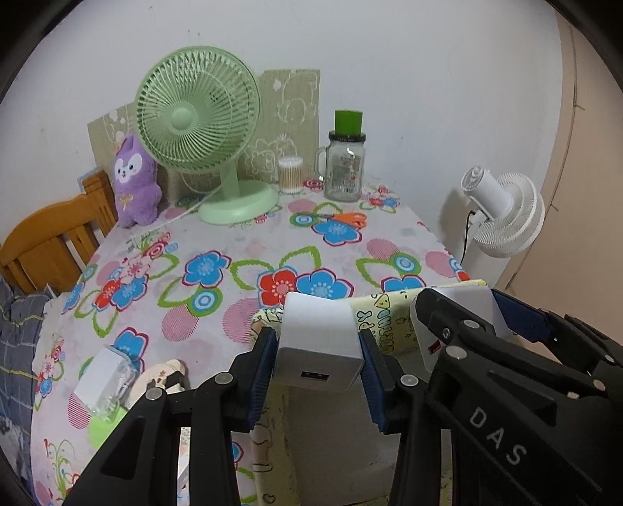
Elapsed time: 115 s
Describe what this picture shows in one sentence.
A black gripper holds a small white block with a port over an open box, with a green fan, a purple plush toy and a glass jar on a flowery tablecloth behind it.
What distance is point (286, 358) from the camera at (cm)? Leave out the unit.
10
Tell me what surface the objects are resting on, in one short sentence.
They are on a table covered with a colourful floral cloth.
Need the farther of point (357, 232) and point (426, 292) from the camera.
point (357, 232)
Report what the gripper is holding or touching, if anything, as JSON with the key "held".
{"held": "white block with a small port, like a charger"}
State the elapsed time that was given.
115 s
